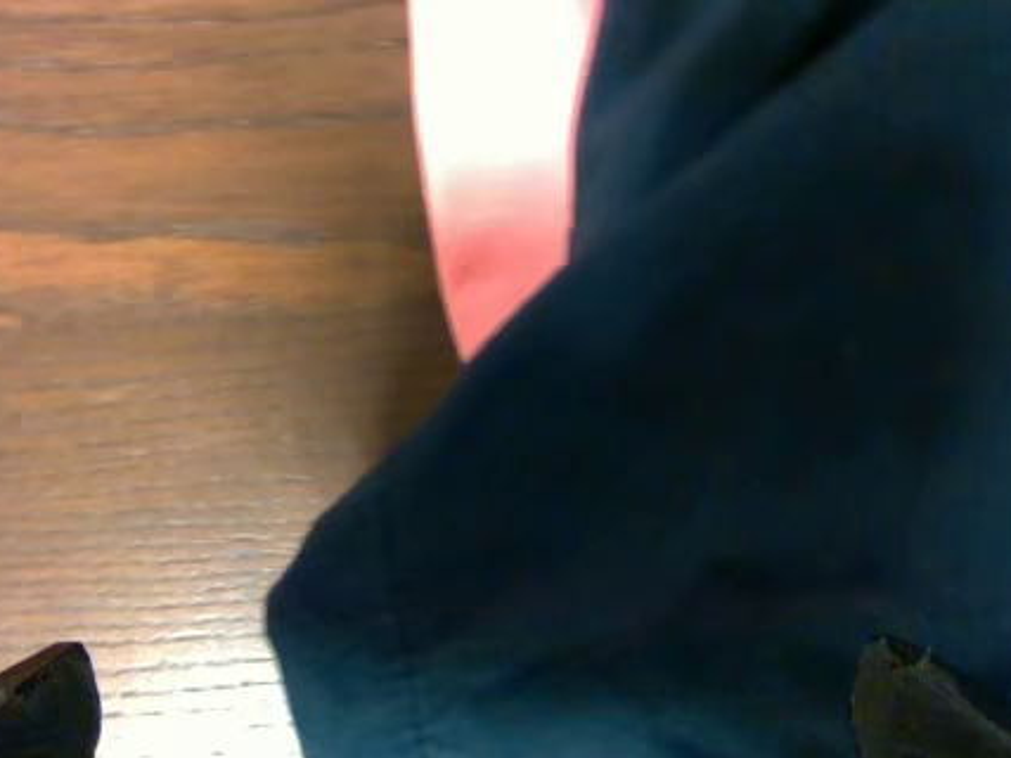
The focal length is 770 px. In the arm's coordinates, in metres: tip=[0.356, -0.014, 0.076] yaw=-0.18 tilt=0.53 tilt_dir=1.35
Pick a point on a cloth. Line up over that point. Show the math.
Cloth: at (841, 418)
Where the gripper would land: (460, 607)
Gap right in the image: about 0.073 m
Gap up in the image: about 0.042 m
Image right, in the arm's axes = (cos(yaw), sin(yaw)) = (cos(-0.18), sin(-0.18)) = (0.984, -0.179)
Image up, in the arm's axes = (-sin(yaw), cos(yaw)) = (0.179, 0.984)
Move = gap right * image right + gap up * image up = 0.073 * (0.984, -0.179) + 0.042 * (0.179, 0.984) = (0.079, 0.028) m
Target = tip + move = (0.356, -0.014) + (0.079, 0.028) = (0.435, 0.014) m
Length of the move = sqrt(0.079^2 + 0.028^2) = 0.084 m
Already lined up (within 0.02 m)? 0.084 >= 0.02, so no
